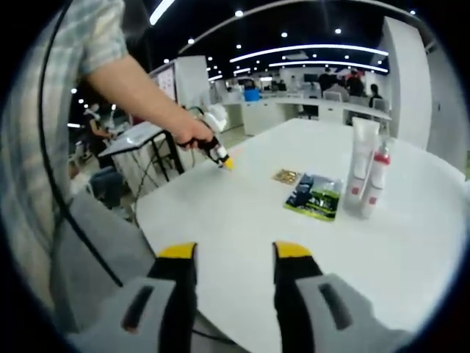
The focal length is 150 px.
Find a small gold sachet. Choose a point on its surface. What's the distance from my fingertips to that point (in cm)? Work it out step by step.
Where the fingertips would meet: at (248, 238), depth ≈ 12.8 cm
Small gold sachet: at (287, 176), depth ≈ 41.2 cm
Ahead = object depth - fingertip depth = 41.2 - 12.8 = 28.4 cm
Right of the fingertips ≈ 13.4 cm
Down from the fingertips ≈ -5.1 cm
Straight-line distance = √(ahead² + right² + down²) = √(28.4² + 13.4² + (-5.1)²) = 31.8 cm
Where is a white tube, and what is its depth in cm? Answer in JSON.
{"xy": [361, 170], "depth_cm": 21.7}
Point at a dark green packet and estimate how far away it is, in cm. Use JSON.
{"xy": [316, 197], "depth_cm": 31.5}
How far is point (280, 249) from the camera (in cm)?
9.0
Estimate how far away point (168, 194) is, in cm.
42.6
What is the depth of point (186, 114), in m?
0.316
